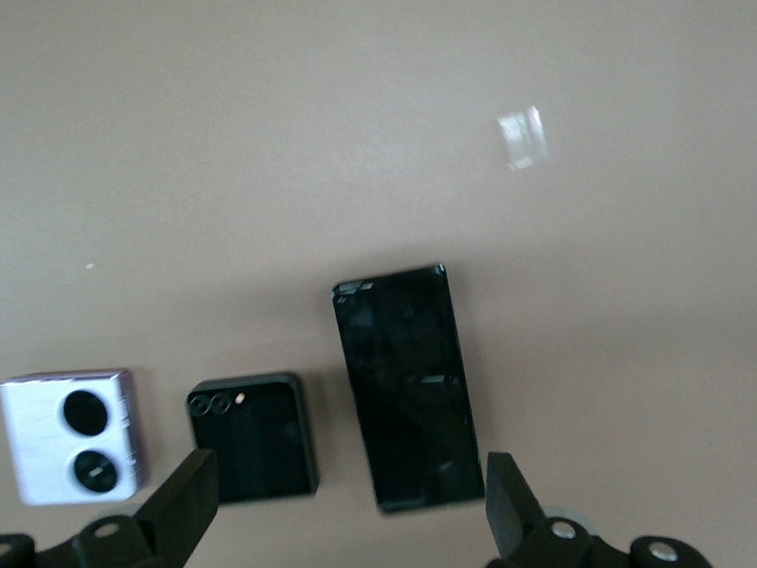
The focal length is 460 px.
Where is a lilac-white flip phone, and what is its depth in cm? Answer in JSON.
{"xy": [72, 433], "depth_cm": 29.1}
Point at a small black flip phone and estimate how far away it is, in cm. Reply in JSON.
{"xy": [253, 436], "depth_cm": 29.1}
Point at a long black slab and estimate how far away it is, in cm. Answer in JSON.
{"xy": [408, 388], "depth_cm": 27.8}
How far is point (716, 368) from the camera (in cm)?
29.0
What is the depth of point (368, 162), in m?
0.276
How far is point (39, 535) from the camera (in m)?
0.321
